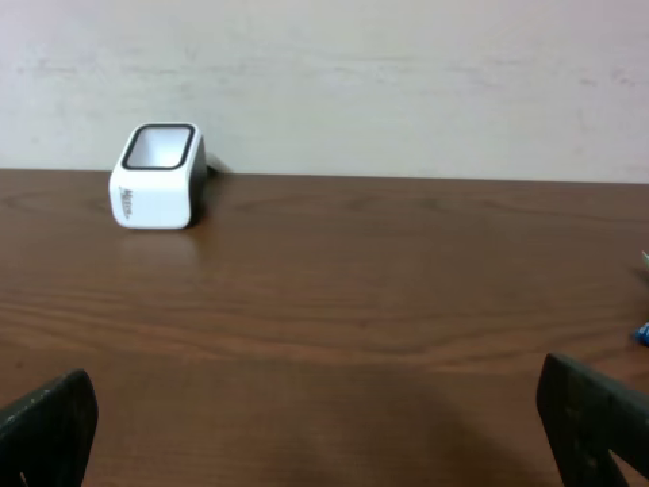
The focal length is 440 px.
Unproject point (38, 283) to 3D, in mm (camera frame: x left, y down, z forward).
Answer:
(269, 38, 400)

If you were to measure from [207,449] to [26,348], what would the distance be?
17.9 cm

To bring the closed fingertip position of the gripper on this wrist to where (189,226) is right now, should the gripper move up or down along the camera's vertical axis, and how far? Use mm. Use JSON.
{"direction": "up", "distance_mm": 54}

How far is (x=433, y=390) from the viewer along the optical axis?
1.000 feet

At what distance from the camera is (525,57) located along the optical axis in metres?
0.525

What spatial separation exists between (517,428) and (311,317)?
16.7 centimetres

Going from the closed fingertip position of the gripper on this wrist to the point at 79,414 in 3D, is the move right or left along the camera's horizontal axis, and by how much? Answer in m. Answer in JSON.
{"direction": "left", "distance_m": 0.046}

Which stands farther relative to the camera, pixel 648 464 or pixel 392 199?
pixel 392 199

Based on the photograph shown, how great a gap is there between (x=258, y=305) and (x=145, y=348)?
9.8 cm

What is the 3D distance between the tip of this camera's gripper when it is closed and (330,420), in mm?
204

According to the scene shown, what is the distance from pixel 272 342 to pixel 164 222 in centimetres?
20.2

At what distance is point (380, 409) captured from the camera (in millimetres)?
291

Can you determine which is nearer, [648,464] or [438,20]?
[648,464]

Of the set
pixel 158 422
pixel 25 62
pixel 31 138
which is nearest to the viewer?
pixel 158 422

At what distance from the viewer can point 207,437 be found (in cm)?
26.8

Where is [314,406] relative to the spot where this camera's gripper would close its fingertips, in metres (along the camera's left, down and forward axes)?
(0.003, 0.073, 0.195)

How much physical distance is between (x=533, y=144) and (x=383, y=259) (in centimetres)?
29.2

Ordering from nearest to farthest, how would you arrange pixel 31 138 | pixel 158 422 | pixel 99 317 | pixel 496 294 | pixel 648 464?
pixel 648 464, pixel 158 422, pixel 99 317, pixel 496 294, pixel 31 138

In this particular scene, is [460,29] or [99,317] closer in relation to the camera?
[99,317]

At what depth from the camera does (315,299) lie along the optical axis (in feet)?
1.272

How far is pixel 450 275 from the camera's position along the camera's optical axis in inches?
16.60

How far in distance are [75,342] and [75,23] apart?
0.387 meters

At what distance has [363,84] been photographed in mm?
540

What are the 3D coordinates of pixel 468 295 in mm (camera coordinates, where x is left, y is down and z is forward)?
(-128, 46, 395)

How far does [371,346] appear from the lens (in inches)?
13.31

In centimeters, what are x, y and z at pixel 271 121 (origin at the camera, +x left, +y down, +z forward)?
(6.9, -15.8, 56.4)

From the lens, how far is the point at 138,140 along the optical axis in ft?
1.562
